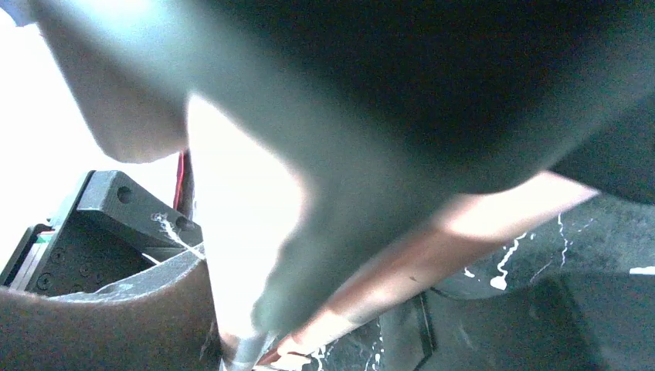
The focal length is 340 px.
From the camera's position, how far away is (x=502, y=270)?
0.159 metres

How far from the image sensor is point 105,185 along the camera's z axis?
0.146m

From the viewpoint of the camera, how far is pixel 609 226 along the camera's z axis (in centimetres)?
13.1

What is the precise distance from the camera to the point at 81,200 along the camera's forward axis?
14.2 centimetres

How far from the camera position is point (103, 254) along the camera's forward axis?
0.496ft

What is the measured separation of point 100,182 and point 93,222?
1.8cm

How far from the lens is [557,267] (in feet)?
0.468

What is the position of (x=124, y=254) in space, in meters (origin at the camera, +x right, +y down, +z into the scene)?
(-0.100, 0.032, 0.164)

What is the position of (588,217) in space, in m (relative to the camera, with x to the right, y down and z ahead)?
(0.106, 0.012, 0.135)

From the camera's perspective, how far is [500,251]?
0.525 ft

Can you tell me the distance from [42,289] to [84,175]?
0.050m

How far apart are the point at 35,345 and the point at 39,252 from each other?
131mm

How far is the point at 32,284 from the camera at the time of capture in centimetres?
12.2

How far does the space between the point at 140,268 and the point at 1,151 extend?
1.800 feet

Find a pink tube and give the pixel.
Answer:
(432, 246)
